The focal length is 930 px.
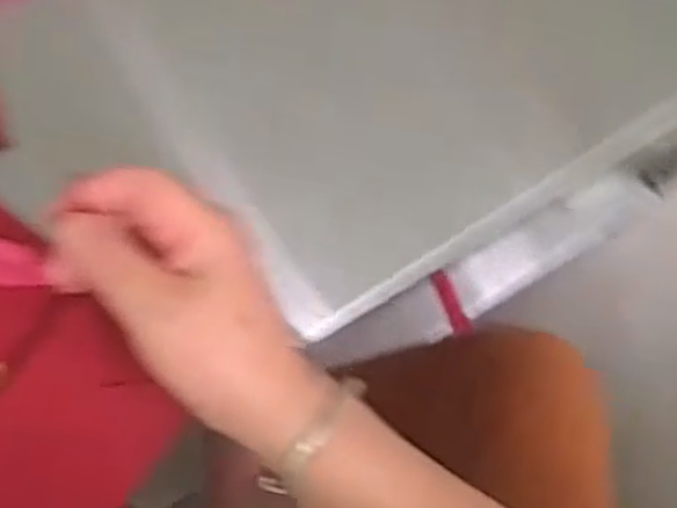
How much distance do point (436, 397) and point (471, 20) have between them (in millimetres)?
257

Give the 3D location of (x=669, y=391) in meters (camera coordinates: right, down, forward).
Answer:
(0.415, 0.174, 1.200)

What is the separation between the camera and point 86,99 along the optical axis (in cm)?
54.2

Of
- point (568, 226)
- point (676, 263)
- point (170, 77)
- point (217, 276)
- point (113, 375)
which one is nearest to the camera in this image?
point (217, 276)

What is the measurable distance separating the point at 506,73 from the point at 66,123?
0.306m

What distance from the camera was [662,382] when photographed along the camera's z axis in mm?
1202

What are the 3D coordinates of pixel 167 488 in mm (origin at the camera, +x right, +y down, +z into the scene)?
(-180, 247, 956)

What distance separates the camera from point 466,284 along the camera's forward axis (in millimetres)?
1054

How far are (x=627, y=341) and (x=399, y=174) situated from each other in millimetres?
652

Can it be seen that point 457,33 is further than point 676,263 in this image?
No

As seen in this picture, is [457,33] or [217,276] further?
[457,33]

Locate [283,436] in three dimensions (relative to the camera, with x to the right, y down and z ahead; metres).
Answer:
(-0.021, 0.071, 0.357)

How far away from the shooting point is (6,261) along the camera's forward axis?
1.303 feet

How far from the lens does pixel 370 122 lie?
2.143 ft

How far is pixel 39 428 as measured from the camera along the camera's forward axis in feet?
1.273

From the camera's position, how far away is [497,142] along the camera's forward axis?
2.232 ft

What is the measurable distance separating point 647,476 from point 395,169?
72.0 cm

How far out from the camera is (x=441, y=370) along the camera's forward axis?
645 millimetres

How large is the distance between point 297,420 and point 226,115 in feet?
0.982

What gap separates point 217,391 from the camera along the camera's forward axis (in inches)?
13.75

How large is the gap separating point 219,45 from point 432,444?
11.86 inches

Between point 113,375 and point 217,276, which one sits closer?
point 217,276

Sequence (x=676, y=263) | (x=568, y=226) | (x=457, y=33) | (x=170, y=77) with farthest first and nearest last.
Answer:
(x=676, y=263)
(x=568, y=226)
(x=457, y=33)
(x=170, y=77)
